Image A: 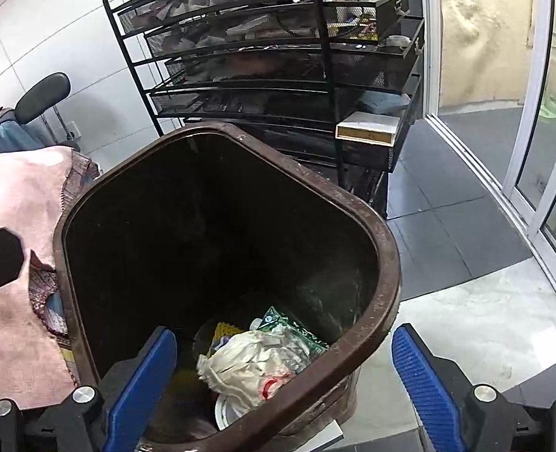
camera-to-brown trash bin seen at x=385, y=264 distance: 6.5 inches
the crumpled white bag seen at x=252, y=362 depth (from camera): 12.4 inches
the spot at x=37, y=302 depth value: 6.5 inches
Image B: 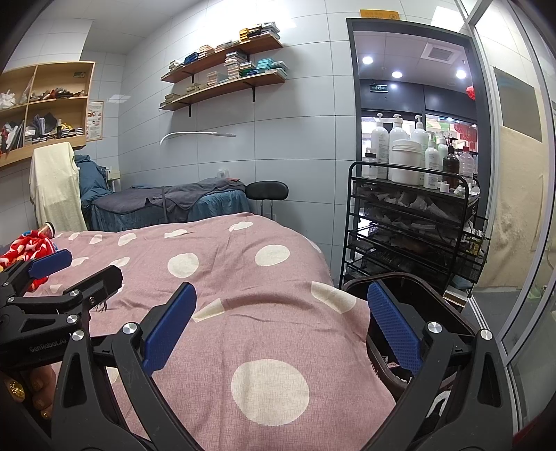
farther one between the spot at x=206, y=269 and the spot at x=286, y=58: the spot at x=286, y=58
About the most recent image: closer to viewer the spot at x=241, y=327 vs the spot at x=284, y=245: the spot at x=241, y=327
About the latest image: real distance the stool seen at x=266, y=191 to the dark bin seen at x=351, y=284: 44.0 inches
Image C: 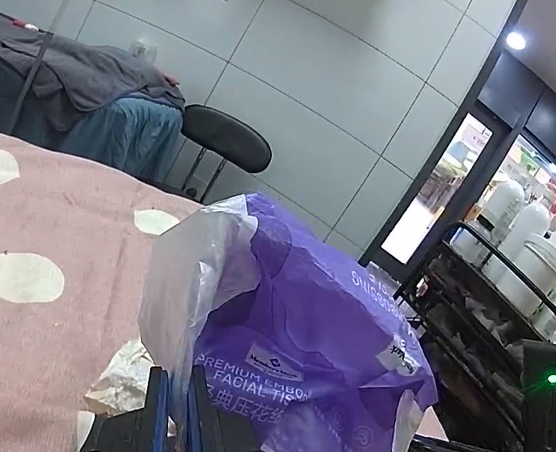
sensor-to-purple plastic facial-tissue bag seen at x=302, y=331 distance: 5.2 inches
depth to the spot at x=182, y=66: 57.2 inches
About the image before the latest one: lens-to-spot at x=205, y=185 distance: 48.0 inches
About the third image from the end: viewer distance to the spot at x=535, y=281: 28.5 inches
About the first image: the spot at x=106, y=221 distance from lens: 12.4 inches
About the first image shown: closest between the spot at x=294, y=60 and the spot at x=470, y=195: the spot at x=294, y=60
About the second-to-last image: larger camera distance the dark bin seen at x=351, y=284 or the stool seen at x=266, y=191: the stool
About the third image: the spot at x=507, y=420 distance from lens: 29.7 inches
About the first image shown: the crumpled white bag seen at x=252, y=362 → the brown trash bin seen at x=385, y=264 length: 8.4 inches
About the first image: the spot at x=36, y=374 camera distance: 5.4 inches
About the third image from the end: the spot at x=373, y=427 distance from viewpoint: 23.8 inches
